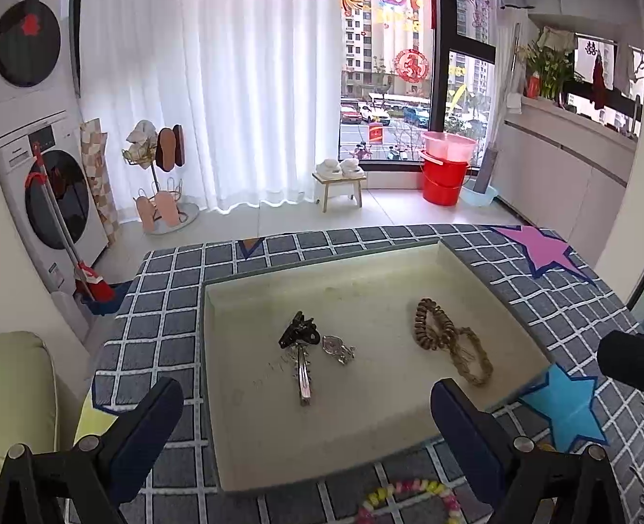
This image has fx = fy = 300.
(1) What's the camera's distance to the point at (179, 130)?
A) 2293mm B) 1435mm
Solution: B
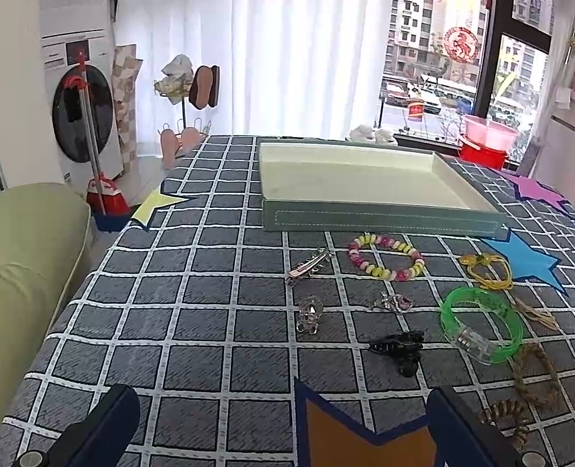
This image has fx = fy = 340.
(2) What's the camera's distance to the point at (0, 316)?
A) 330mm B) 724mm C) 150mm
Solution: A
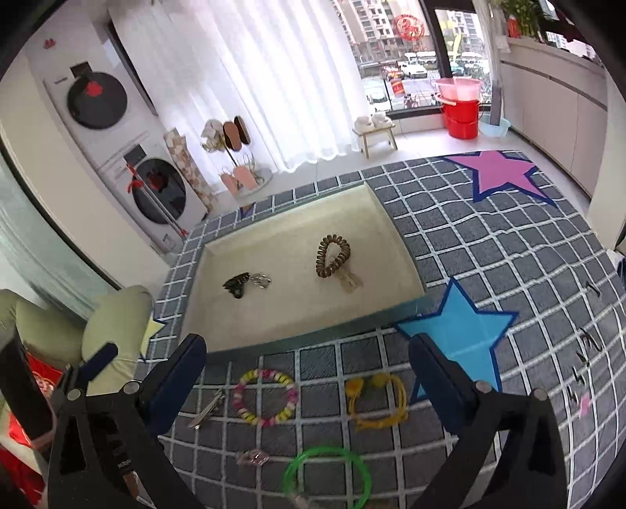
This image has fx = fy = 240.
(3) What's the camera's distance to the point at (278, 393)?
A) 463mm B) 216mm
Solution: B
